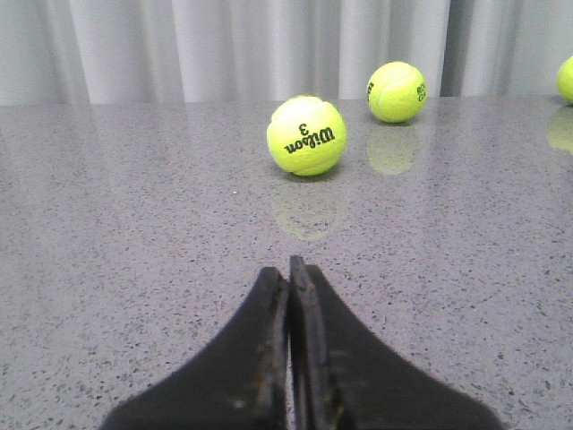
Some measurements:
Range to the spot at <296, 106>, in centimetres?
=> Roughly 32.6 centimetres.
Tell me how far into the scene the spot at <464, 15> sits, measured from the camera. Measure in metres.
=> Roughly 0.571 metres.
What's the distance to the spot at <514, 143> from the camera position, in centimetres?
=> Roughly 42.5 centimetres.
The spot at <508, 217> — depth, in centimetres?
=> Roughly 29.5 centimetres.
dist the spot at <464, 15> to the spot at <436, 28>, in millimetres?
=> Roughly 42 millimetres.
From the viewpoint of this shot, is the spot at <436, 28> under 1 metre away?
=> Yes.
